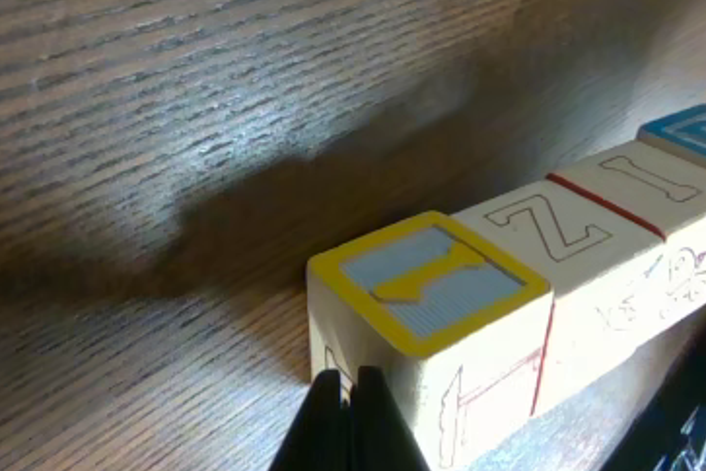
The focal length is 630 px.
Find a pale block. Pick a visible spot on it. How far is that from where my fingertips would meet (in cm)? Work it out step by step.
Where the fingertips would meet: at (351, 402), depth ≈ 9.5 cm
Pale block: at (428, 304), depth ≈ 9.3 cm
Ahead = object depth - fingertip depth = 9.3 - 9.5 = -0.2 cm
Right of the fingertips ≈ 1.1 cm
Down from the fingertips ≈ -1.5 cm
Total distance = √(ahead² + right² + down²) = √((-0.2)² + 1.1² + (-1.5)²) = 1.9 cm
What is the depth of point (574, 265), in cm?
10.4
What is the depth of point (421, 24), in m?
0.104
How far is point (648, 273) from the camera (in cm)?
11.1
